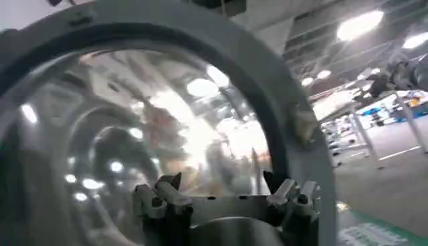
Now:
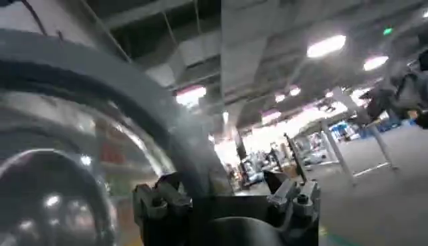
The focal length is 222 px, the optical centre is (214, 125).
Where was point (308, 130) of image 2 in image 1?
[334, 114]
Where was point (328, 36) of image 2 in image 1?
[361, 12]
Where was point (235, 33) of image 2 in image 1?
[261, 16]
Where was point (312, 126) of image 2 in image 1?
[338, 109]
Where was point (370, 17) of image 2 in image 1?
out of view
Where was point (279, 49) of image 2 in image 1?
[306, 29]
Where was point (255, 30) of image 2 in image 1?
[281, 11]
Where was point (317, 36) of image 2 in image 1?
[350, 13]
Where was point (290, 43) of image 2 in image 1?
[319, 22]
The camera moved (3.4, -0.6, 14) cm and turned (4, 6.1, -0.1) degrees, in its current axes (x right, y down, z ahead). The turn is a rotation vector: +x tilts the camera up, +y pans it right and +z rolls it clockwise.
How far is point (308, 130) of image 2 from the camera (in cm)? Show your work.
In image 1: (334, 114)
Lens distortion: small
With the camera's turn undone = (334, 114) rotated by (-4, -6.1, 0.1) degrees = (305, 130)
Disparity in x = 305 - 308 = -3 px, too small to triangulate
Estimated depth ~ 302.3 cm
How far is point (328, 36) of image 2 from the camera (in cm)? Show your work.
In image 1: (361, 12)
Lens distortion: small
With the camera's turn undone = (361, 12) rotated by (-4, -6.1, 0.1) degrees = (325, 37)
Disparity in x = 325 - 328 = -3 px, too small to triangulate
Estimated depth ~ 661.6 cm
